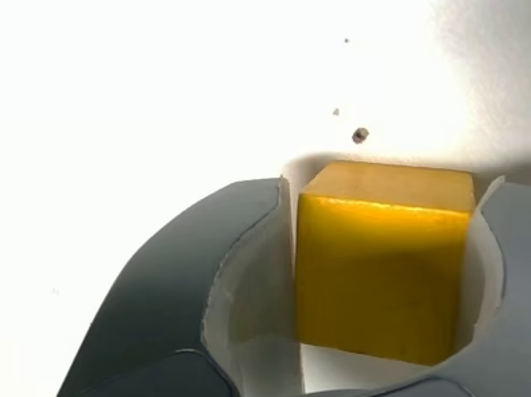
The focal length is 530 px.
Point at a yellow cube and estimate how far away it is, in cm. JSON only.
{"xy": [382, 260], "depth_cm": 11.8}
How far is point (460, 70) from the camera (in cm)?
13.9
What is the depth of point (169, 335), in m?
0.078
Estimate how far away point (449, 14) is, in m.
0.135
